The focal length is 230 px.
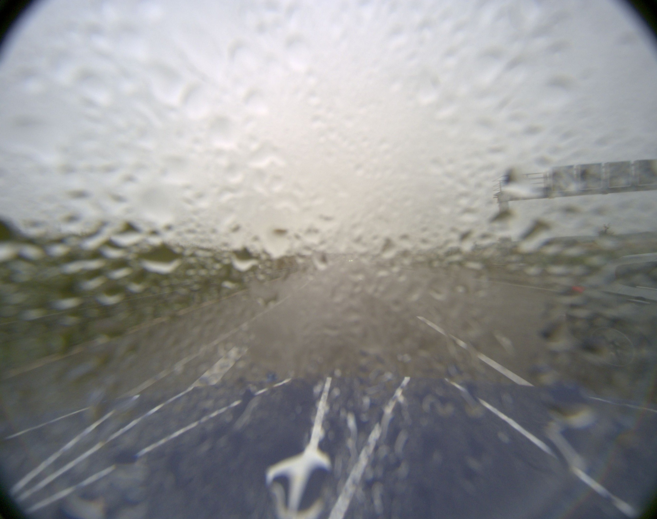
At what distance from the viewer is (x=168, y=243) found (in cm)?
1787

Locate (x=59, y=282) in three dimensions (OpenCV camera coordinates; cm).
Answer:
(-1003, 77, 855)

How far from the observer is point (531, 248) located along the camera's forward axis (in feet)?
112

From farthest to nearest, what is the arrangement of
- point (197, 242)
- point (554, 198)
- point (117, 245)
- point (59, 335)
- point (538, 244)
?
1. point (538, 244)
2. point (197, 242)
3. point (554, 198)
4. point (117, 245)
5. point (59, 335)

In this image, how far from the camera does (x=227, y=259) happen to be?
2400 centimetres

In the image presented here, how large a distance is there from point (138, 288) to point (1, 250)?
4.15 meters

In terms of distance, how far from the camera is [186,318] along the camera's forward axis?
7061 mm

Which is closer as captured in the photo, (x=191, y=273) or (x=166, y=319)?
(x=166, y=319)

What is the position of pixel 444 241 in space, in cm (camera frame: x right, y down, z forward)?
(147, -27, 297)

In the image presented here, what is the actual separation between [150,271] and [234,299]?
21.5 feet

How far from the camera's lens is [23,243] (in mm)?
9405

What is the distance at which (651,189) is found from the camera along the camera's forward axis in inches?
572

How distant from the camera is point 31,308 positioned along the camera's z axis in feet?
22.9

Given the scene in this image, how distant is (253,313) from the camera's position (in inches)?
295

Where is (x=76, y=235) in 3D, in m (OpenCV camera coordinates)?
(-13.09, -1.36, 11.95)

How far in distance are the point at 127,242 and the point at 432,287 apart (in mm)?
17471

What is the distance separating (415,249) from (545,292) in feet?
8.49

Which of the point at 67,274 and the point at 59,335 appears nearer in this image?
the point at 59,335

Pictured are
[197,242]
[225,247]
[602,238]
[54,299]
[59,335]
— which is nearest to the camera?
[59,335]

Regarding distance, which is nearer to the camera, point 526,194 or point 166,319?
point 166,319

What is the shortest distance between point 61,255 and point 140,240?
5.81 metres

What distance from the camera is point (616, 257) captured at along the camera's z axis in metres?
9.30

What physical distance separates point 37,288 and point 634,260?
69.4 ft
